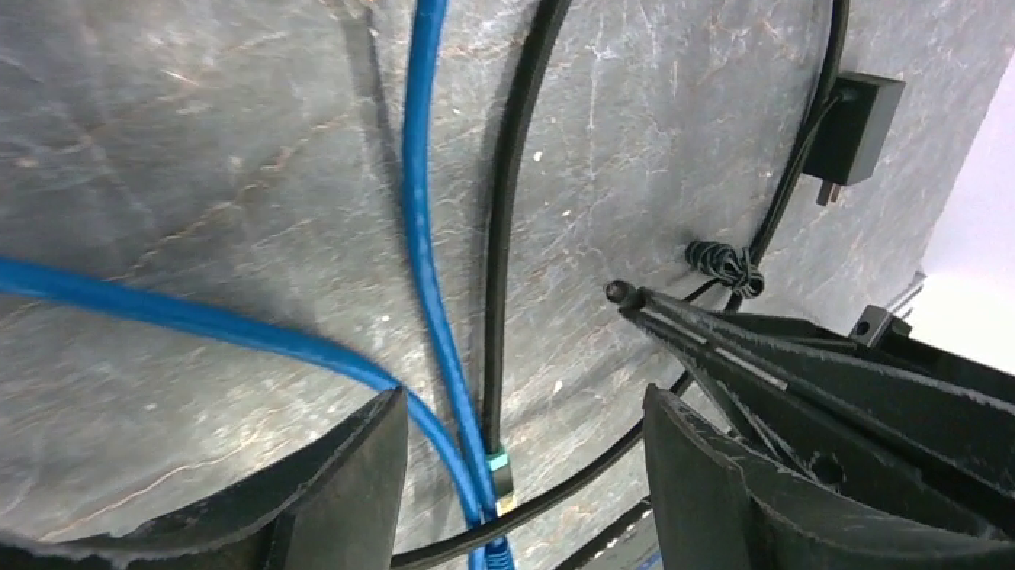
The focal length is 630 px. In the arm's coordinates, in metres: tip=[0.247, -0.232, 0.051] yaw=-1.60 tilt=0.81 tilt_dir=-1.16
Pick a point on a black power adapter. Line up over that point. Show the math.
Black power adapter: at (847, 147)
Where the gripper would land: (415, 326)
Gap right in the image: about 0.234 m
Gap up in the image: about 0.006 m
Image right, in the arm's axes = (cos(yaw), sin(yaw)) = (cos(-1.60), sin(-1.60)) = (-0.029, -1.000)
Image up, in the arm's axes = (-sin(yaw), cos(yaw)) = (1.000, -0.029)
Move = gap right * image right + gap up * image up = 0.234 * (-0.029, -1.000) + 0.006 * (1.000, -0.029) = (-0.001, -0.234) m
Goal = tip + move = (0.247, -0.232) + (-0.001, -0.234) = (0.246, -0.466) m
Distance to move = sqrt((-0.001)^2 + (-0.234)^2) = 0.234 m
Lined up to begin with (within 0.02 m)? 0.234 >= 0.02, so no
